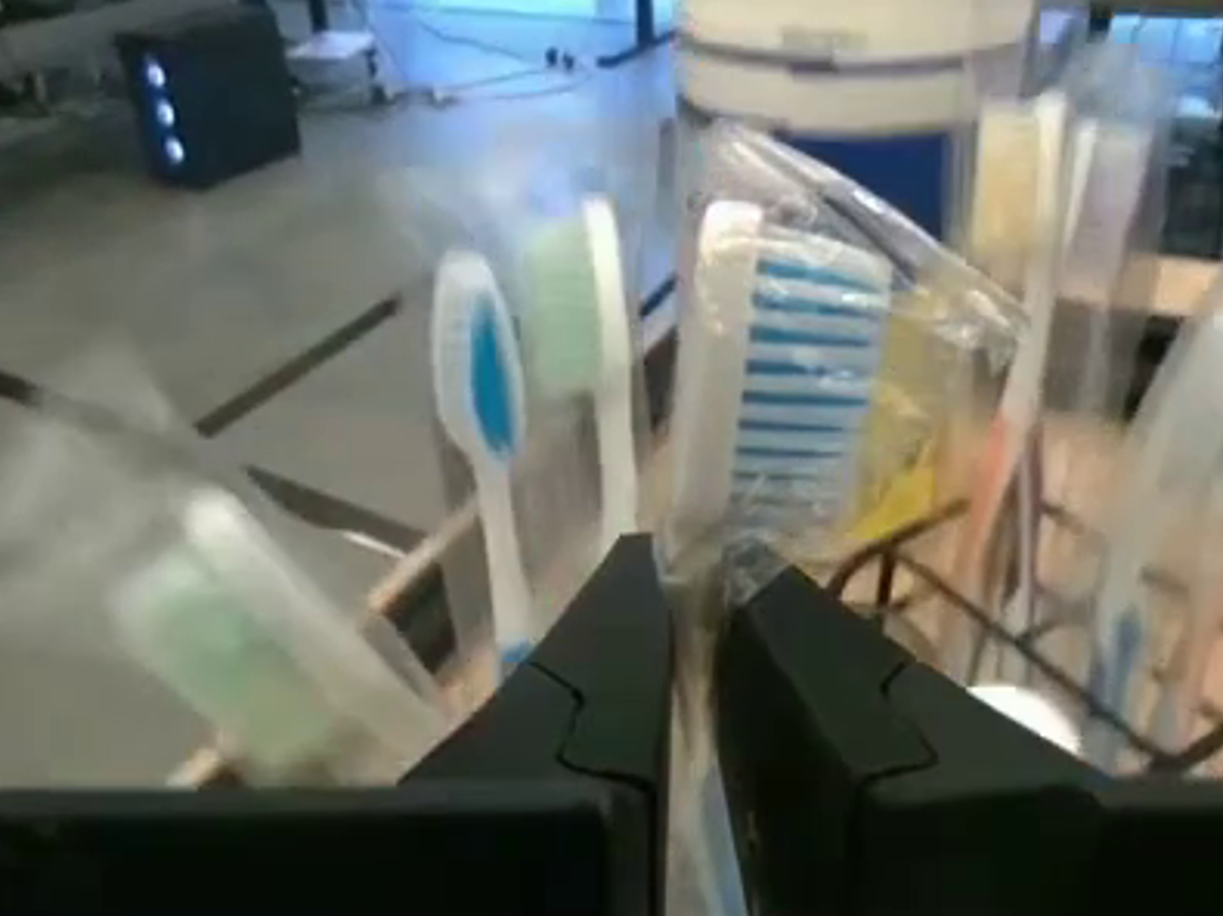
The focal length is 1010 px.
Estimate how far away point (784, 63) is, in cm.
27.7
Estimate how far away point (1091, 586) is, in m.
0.168
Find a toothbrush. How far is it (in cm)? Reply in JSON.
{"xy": [577, 332], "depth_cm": 16.0}
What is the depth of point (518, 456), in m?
0.159
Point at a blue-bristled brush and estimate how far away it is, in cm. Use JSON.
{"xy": [791, 289], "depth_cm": 8.9}
